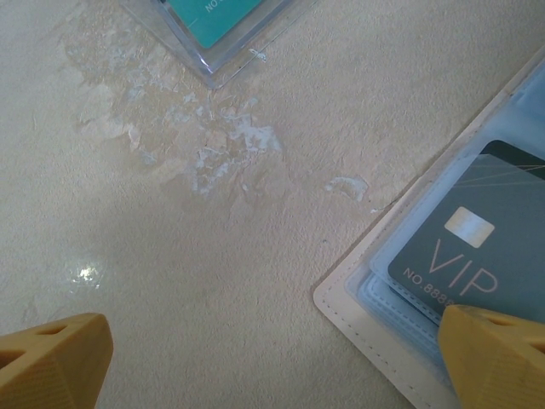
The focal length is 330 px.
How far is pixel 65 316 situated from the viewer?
13.8 cm

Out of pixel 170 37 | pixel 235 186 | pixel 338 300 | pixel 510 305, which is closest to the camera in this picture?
pixel 510 305

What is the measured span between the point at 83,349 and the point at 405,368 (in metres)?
0.091

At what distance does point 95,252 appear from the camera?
0.472ft

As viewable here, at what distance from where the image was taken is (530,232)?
0.318 feet

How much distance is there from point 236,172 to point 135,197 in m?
0.048

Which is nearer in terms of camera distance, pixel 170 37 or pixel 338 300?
pixel 338 300

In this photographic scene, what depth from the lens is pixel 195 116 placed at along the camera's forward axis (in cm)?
15.3

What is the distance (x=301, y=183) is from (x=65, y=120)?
133mm

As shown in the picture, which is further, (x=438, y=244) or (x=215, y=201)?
(x=215, y=201)

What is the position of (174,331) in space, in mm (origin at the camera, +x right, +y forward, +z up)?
(-35, 124, -48)

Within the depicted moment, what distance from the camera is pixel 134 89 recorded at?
0.550ft

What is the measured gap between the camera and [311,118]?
13.7 cm

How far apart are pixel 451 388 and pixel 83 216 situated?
15.7 cm

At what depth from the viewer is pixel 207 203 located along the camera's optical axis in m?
0.137

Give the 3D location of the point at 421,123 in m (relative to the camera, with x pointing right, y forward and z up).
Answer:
(0.058, 0.125, 0.030)

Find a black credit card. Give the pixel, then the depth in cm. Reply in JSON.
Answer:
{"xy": [477, 243], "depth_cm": 10.0}

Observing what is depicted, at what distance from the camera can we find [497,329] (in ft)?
0.243
